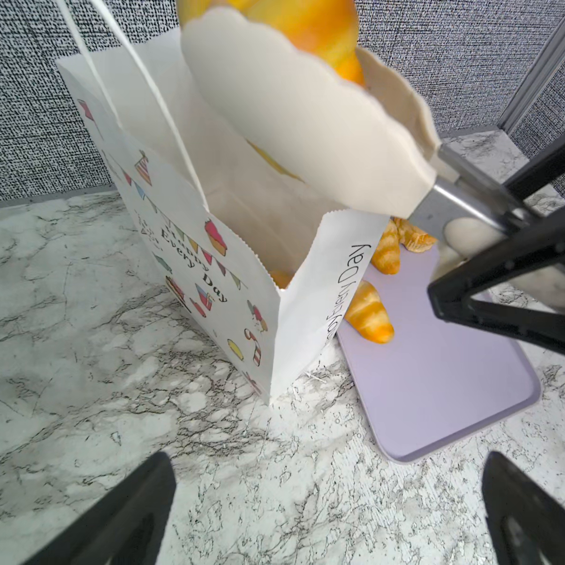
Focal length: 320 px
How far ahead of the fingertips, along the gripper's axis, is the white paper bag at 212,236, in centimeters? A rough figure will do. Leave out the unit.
12
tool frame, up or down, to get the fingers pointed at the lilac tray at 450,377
down
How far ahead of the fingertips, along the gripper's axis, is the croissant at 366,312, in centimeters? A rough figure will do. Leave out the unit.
31
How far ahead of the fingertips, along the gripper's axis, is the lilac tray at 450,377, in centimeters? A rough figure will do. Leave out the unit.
28
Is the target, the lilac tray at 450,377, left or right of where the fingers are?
right
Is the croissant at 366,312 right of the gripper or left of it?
right
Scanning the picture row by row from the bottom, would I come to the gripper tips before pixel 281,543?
No
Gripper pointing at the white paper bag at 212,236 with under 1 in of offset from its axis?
No
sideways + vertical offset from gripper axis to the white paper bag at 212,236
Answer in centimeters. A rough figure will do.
left: 6 and up: 3
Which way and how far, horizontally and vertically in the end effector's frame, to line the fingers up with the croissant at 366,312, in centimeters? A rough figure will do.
right: 6 and down: 13
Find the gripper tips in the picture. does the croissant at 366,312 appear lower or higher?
Higher
